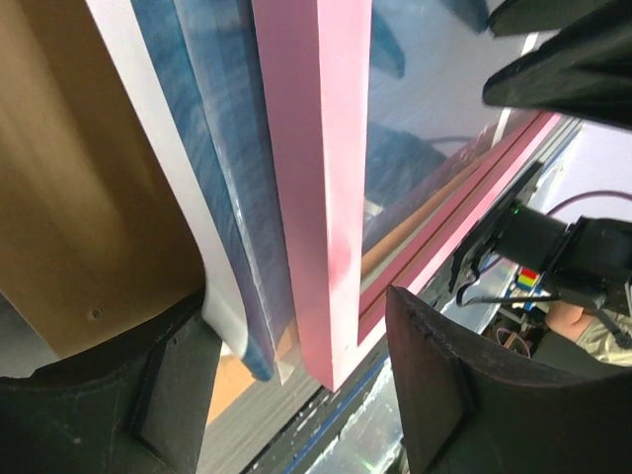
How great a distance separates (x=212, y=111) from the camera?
0.341 feet

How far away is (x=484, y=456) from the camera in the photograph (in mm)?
65

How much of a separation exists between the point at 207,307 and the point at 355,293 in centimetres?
7.7

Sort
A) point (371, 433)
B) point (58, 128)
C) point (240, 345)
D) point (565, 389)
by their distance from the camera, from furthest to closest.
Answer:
point (371, 433), point (240, 345), point (58, 128), point (565, 389)

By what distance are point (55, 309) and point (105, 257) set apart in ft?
0.06

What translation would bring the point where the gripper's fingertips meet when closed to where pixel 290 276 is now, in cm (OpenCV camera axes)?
(-0.5, -0.3, 2.0)

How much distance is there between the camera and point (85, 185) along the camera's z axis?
9.8cm

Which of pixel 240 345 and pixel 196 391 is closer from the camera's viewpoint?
pixel 196 391

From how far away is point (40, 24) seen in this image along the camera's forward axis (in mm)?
77

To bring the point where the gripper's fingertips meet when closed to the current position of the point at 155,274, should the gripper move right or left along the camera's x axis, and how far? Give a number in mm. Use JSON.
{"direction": "left", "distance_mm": 43}

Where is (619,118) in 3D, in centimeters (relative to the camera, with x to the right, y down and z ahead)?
(12.6, -4.9, 17.8)

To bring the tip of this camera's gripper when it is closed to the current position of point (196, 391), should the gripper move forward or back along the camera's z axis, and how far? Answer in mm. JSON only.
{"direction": "back", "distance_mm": 38}

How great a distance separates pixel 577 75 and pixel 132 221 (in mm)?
174

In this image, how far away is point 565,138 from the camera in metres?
0.58

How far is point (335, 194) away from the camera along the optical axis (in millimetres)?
130

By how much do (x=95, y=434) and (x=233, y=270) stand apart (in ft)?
0.23

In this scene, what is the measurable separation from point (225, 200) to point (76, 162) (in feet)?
0.13

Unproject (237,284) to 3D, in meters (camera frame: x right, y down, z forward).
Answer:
(-0.024, 0.015, 0.132)

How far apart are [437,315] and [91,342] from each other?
0.316 feet

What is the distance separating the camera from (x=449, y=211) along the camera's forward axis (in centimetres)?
28.7

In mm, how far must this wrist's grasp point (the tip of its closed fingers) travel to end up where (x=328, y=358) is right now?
62

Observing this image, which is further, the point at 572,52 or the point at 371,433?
the point at 371,433

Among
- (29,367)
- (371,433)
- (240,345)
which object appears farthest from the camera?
(371,433)

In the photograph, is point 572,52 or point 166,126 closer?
point 166,126

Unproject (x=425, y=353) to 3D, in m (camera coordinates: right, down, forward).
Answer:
(0.024, 0.026, 0.095)

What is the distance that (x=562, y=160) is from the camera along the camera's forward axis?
0.66m

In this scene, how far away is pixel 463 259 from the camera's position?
0.42 metres
